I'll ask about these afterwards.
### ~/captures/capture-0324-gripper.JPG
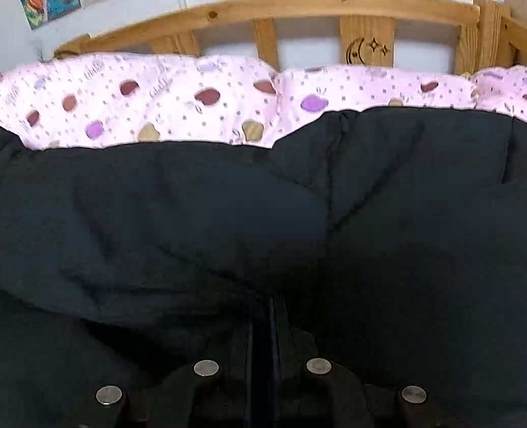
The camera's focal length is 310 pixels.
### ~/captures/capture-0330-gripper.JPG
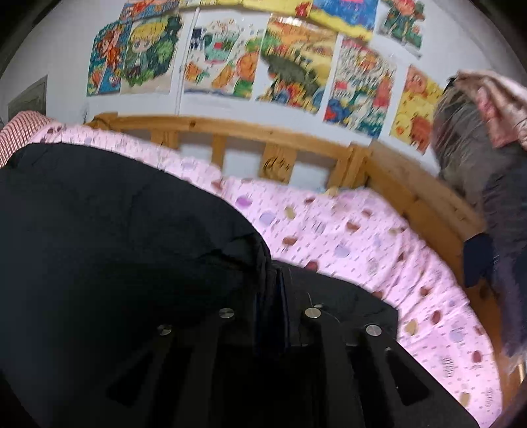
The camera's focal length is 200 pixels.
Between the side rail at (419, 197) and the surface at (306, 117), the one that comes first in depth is the side rail at (419, 197).
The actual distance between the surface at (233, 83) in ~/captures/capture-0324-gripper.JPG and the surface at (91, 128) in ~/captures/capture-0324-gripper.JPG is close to 12.3 centimetres.
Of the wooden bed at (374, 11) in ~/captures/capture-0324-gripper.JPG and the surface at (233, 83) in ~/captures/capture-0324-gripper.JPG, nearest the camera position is the surface at (233, 83) in ~/captures/capture-0324-gripper.JPG.
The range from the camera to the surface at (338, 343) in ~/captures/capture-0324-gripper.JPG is 10.6 centimetres.
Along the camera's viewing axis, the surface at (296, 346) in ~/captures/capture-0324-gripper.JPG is 8.8 centimetres out.
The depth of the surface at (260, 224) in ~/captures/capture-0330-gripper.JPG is 22.5 centimetres.
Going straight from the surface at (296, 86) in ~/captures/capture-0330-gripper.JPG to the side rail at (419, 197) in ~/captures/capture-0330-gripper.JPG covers 53.8 centimetres.
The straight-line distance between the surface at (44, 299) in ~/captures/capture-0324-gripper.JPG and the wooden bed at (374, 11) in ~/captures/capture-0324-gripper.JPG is 69.2 centimetres.
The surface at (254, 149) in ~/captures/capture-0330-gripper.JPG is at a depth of 71.4 centimetres.
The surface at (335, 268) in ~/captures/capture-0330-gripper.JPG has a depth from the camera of 19.6 centimetres.
